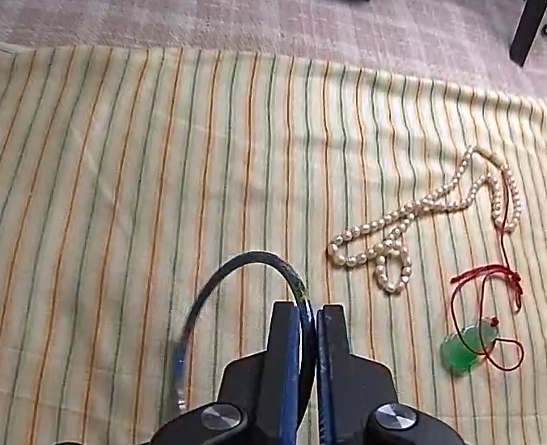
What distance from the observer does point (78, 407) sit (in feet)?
0.517

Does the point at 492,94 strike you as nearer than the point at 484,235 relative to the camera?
No

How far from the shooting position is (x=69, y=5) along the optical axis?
0.239 m

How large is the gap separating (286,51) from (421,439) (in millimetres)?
228

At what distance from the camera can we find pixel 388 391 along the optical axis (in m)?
0.092

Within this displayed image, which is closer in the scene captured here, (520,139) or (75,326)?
(75,326)

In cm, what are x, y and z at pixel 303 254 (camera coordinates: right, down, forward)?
(1.3, 1.3, 21.0)

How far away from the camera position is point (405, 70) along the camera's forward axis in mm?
283

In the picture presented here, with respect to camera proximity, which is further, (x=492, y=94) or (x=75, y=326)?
(x=492, y=94)

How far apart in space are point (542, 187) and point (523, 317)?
8.8 cm

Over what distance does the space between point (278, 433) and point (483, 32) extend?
1.142 feet

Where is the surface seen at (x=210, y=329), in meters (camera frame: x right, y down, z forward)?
(-0.024, 0.040, 0.185)

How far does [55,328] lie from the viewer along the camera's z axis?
0.168 m

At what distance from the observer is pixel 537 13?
314mm

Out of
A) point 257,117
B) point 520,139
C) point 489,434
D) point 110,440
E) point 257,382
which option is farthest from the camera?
point 520,139

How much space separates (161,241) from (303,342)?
0.096 meters

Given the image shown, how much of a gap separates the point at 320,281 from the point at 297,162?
0.188ft

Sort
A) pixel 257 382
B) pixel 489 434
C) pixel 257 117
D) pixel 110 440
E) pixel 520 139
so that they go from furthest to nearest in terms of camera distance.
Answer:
pixel 520 139, pixel 257 117, pixel 489 434, pixel 110 440, pixel 257 382

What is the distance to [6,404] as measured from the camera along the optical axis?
15.0 centimetres

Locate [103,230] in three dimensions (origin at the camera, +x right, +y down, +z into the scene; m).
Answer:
(-0.068, 0.004, 0.191)

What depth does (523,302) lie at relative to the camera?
224 mm

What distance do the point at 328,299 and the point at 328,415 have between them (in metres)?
0.120

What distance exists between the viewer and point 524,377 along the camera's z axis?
205 mm
